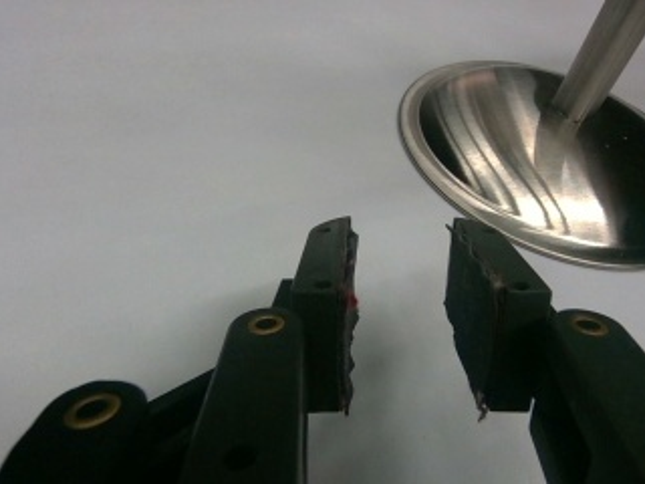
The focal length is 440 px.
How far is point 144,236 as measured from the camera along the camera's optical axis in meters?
0.147

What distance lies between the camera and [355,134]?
19.2cm

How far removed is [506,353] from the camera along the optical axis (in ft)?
0.236

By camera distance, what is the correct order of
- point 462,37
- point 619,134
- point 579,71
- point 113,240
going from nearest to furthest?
point 113,240, point 579,71, point 619,134, point 462,37

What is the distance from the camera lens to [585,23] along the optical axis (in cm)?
30.6

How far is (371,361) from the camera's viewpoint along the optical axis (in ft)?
0.404

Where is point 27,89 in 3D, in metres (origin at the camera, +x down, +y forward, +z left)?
(-0.064, 0.193, 0.122)

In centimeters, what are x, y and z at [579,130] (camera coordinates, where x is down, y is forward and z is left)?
(-5.4, 19.9, -12.3)

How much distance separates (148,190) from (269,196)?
1.66 inches

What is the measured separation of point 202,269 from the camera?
14.0 cm

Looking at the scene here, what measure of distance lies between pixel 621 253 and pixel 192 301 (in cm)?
15.2

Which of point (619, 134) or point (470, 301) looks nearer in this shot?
point (470, 301)

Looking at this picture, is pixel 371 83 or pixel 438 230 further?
pixel 371 83

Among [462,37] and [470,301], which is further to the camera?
[462,37]

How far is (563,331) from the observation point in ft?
0.210

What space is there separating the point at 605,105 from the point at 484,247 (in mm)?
189

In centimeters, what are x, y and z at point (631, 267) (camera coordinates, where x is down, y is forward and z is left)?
(0.9, 15.2, -11.4)

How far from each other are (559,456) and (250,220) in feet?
0.385

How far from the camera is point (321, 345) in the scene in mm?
76

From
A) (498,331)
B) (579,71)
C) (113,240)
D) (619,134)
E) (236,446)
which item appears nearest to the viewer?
(236,446)

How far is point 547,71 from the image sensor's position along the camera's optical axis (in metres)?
0.234

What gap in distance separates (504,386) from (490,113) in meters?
0.163

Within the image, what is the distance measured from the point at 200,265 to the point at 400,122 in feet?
0.366
